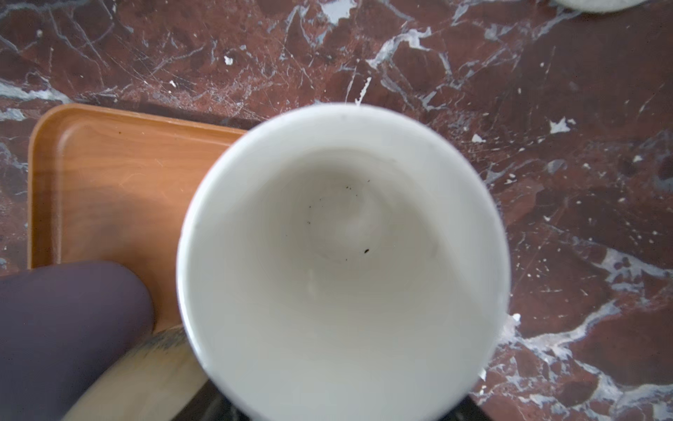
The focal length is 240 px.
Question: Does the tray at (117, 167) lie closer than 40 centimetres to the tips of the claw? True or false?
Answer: true

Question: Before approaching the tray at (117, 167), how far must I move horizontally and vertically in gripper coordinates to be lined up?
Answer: 14.8 centimetres to the left, 3.8 centimetres up

